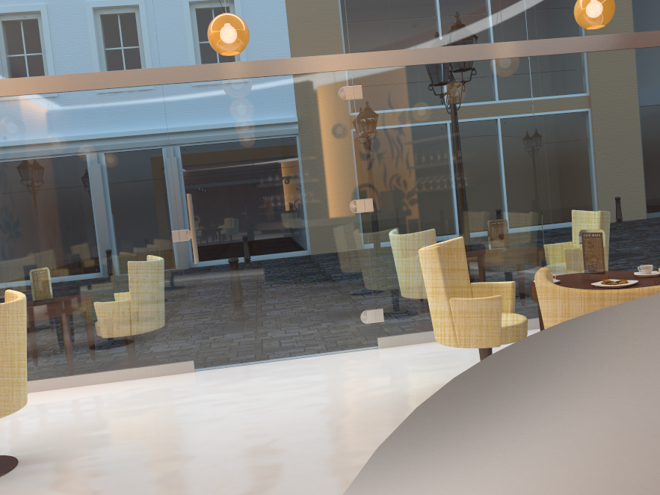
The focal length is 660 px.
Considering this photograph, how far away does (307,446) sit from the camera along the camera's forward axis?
3.78 meters

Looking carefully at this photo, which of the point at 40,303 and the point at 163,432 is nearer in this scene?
the point at 163,432

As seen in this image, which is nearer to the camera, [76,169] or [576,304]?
[576,304]

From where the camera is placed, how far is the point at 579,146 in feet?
20.0

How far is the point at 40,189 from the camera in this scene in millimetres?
5613

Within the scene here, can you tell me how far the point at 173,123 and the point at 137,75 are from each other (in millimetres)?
491

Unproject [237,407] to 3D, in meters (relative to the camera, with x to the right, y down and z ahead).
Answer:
(-0.65, 1.12, 4.65)

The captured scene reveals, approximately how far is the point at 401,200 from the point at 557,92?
1762 mm

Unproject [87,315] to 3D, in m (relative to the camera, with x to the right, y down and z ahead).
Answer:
(-2.08, 0.59, 5.71)

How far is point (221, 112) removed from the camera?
5734 millimetres

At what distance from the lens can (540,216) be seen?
6.09 meters

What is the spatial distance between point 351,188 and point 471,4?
1976mm

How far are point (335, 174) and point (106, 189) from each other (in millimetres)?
1972

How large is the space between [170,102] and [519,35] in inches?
125

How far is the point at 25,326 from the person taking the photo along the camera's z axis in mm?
3970

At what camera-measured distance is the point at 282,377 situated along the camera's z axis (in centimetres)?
535

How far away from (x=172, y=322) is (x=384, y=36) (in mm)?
3130

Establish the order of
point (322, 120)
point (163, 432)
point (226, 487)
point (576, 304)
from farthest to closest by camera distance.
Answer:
point (322, 120), point (163, 432), point (226, 487), point (576, 304)

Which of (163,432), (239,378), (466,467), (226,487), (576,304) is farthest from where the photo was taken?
(239,378)

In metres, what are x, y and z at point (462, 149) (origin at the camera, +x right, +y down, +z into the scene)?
(1.20, -0.88, 5.98)

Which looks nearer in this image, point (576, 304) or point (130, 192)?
point (576, 304)

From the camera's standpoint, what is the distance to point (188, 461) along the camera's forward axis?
373cm

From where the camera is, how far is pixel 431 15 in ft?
19.3
